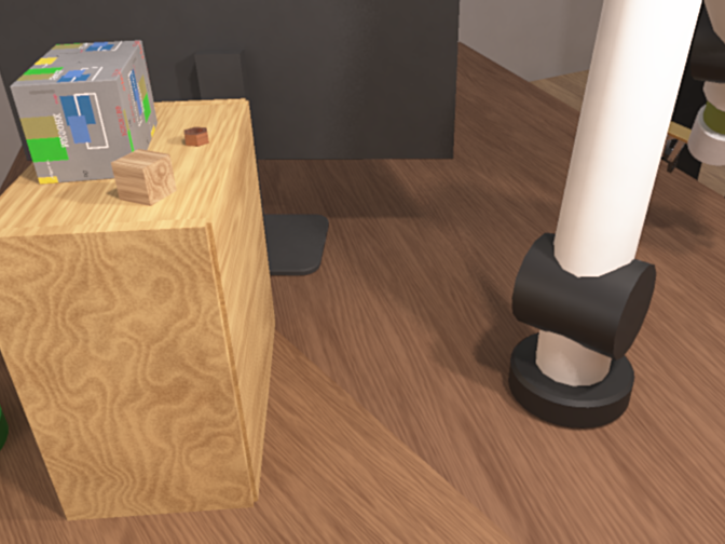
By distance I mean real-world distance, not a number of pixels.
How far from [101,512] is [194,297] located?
9.36 inches

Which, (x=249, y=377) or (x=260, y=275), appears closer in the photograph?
(x=249, y=377)

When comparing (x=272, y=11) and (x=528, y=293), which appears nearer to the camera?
(x=528, y=293)

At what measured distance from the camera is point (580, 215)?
57.9 centimetres

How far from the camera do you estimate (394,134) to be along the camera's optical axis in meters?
0.88

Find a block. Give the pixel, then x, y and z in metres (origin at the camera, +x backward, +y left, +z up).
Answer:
(144, 177), at (-0.460, 0.148, 0.064)

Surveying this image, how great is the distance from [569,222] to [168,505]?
0.42 metres

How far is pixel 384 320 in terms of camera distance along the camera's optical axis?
0.81 meters

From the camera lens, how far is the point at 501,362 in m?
0.74

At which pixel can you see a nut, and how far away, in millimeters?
(196, 136), 563 millimeters

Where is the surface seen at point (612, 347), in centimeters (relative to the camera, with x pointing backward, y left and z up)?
(-58.6, -22.0, -6.6)

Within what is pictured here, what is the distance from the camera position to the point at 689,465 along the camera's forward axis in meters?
0.60

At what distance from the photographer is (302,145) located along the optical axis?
89.3 centimetres

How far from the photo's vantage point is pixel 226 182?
0.51 meters

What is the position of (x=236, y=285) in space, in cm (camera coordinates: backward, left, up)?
(-53.7, 10.0, -1.1)

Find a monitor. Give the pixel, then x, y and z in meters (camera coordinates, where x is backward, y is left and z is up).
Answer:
(284,71), at (-0.844, 0.098, 0.250)

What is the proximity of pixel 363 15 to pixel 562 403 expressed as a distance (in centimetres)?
49.9

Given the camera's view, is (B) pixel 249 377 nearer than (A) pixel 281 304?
Yes

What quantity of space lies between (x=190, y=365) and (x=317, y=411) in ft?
0.69

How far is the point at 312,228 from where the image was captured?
3.287ft
